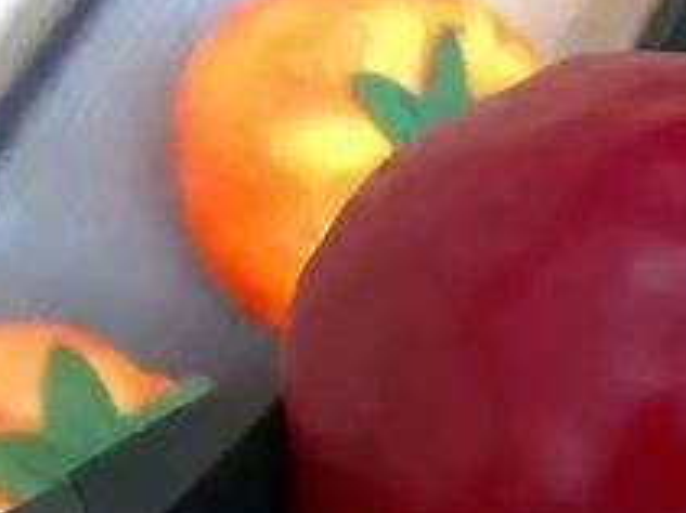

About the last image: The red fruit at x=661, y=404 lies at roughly 0.065 meters from the camera.
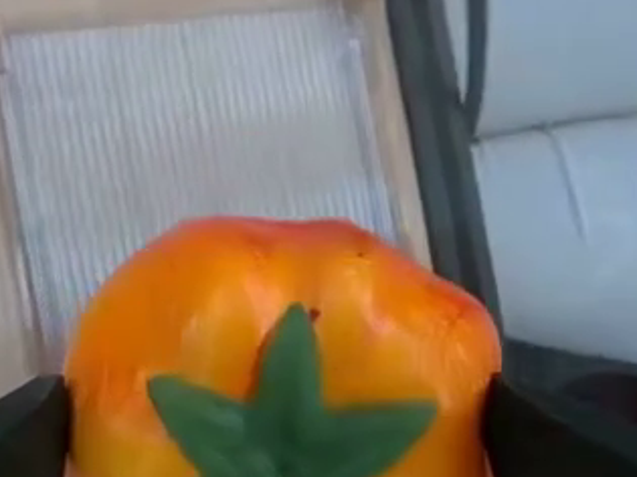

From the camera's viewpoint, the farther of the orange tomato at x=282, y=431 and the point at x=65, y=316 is the point at x=65, y=316.
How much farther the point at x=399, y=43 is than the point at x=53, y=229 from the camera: 0.047 meters.
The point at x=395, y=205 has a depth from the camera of 0.226 meters.
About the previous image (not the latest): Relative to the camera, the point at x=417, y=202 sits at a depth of 0.079 meters.
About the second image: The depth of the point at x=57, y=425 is 0.091 meters.
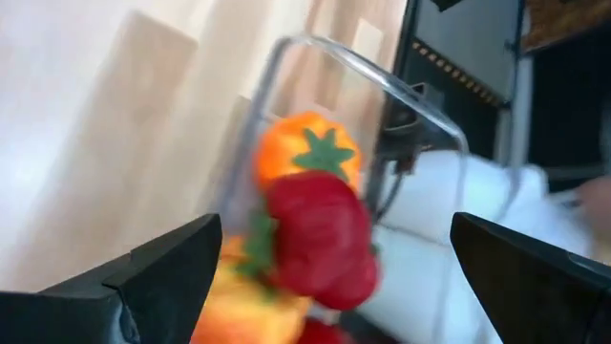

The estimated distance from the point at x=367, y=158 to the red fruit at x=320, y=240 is 0.161 meters.
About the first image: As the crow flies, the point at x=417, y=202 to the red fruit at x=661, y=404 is 0.024 meters.
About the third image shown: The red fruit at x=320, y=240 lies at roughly 0.158 meters from the camera.
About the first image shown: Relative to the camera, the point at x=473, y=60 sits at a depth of 0.191 meters.
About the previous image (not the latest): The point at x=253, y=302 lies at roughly 0.094 meters from the camera.
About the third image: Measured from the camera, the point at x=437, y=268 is 0.602 meters away.
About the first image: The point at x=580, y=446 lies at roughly 0.067 meters from the camera.
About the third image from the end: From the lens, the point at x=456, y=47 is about 0.191 meters away.
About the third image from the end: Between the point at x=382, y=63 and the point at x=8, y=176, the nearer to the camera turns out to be the point at x=382, y=63.
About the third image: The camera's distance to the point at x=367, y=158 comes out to 0.303 meters.
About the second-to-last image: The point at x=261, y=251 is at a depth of 0.098 meters.
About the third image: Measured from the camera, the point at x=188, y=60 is 0.231 meters away.
